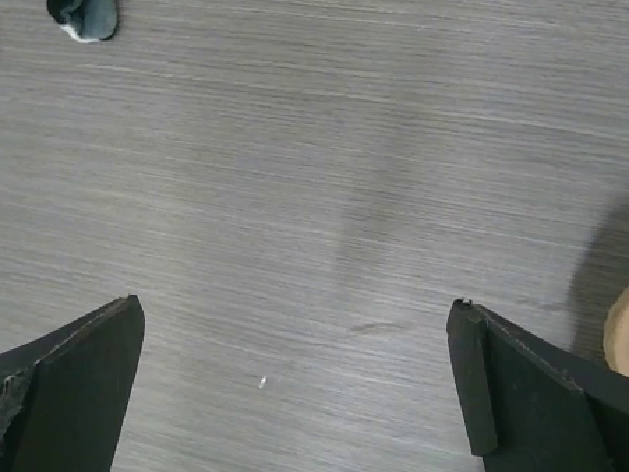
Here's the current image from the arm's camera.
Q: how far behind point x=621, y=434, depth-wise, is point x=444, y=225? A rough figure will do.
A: 257 mm
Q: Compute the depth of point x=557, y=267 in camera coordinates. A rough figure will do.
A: 317 mm
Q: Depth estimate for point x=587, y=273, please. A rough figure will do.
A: 314 mm
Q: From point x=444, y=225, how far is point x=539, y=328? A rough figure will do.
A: 82 mm
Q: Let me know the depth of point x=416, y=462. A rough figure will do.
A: 342 mm
